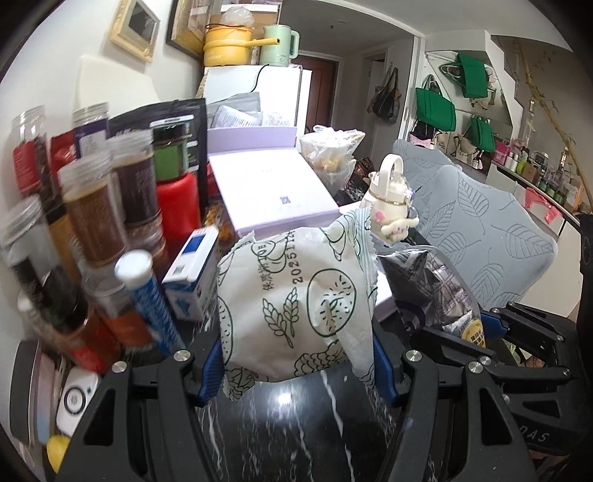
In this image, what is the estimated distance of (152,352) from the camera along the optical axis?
22.6 centimetres

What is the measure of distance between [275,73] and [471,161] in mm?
2277

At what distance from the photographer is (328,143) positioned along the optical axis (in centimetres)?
53.3

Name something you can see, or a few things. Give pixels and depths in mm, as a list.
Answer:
- dark marbled tabletop (289, 426): 185 mm
- white printed snack bag (297, 297): 79 mm

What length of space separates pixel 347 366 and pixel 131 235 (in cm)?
30.5

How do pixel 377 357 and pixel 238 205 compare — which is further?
pixel 238 205

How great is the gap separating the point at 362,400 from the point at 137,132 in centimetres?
38.8

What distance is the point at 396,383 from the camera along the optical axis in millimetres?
64

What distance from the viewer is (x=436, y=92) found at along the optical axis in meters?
1.392

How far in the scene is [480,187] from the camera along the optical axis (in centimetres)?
47.9

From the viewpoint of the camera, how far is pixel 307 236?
0.283ft

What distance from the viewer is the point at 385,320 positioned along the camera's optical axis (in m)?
0.315

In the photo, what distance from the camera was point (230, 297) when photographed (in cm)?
8.1

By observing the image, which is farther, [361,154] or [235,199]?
[361,154]

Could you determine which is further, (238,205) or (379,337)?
(238,205)

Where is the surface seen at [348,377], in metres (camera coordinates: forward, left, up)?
(0.239, -0.064, -0.152)

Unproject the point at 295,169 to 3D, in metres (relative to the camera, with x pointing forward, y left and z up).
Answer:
(0.489, -0.001, 0.182)

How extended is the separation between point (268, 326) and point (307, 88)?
116.1 cm
